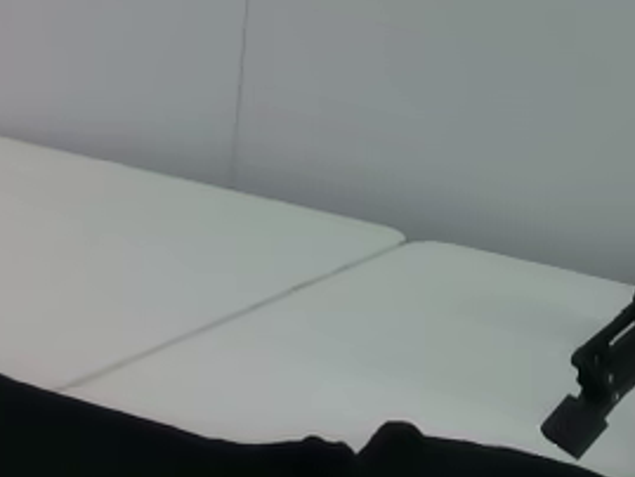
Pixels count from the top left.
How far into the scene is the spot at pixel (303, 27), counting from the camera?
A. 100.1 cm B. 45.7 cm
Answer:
A
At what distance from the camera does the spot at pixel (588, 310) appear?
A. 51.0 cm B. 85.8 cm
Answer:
B
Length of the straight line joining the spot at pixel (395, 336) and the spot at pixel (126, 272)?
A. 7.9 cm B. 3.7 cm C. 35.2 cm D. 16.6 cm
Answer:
D
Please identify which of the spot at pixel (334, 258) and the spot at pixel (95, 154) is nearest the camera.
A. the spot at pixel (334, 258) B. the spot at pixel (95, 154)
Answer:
A
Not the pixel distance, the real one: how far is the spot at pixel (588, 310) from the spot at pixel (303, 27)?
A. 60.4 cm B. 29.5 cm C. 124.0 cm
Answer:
B
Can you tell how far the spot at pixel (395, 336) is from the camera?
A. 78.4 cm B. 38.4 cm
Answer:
A
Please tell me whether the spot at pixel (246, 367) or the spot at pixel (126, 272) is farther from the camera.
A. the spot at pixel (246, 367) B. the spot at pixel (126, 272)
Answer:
B
